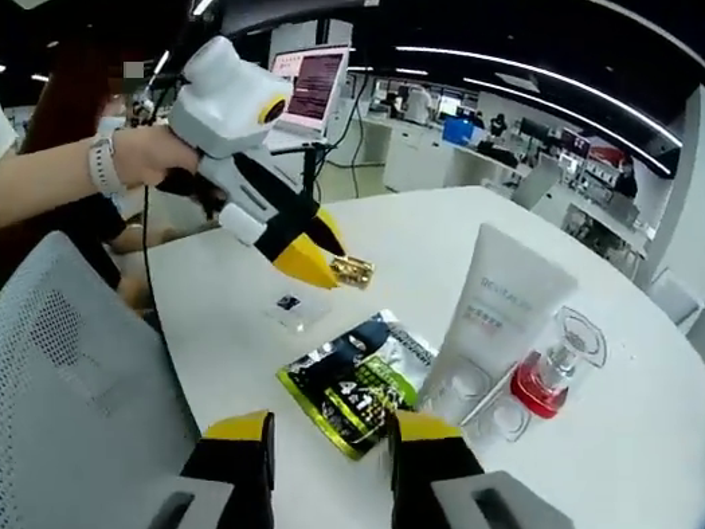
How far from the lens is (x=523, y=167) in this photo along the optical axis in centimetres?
220.6

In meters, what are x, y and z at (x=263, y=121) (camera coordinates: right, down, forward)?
(-0.061, -0.103, 0.178)

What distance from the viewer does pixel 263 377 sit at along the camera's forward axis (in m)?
0.25

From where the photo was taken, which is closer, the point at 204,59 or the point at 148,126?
the point at 204,59

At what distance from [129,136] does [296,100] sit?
0.57 metres

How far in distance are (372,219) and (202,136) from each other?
455mm

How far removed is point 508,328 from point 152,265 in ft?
1.49

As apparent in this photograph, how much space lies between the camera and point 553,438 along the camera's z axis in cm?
21.0

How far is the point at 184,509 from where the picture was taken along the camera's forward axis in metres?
0.04

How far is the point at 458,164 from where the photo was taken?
2481 millimetres

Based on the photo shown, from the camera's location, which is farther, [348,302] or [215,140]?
[348,302]

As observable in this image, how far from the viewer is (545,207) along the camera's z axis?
1809 millimetres

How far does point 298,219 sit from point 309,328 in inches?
5.17

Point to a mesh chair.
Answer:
[57,407]

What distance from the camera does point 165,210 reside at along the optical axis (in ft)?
4.22

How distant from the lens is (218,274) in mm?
367

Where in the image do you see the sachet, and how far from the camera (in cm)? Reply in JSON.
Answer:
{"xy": [359, 388], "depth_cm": 24.8}

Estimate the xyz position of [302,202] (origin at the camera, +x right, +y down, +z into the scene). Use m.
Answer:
(-0.042, -0.054, 0.239)

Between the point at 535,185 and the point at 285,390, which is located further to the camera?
the point at 535,185
